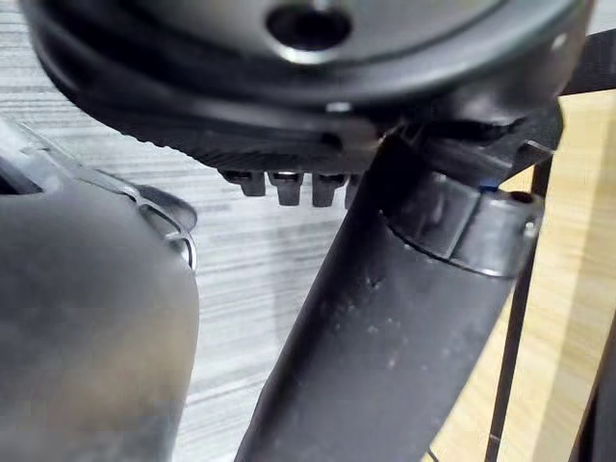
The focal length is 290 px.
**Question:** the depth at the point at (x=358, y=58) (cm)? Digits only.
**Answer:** 4.2

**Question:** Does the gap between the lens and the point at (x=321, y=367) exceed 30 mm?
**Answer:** yes

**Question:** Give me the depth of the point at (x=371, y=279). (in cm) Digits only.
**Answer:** 5.8

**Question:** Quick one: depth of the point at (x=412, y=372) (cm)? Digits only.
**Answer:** 5.8

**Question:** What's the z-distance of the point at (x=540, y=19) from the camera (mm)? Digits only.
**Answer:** 37

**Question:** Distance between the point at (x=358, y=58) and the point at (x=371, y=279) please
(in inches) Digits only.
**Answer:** 1.5

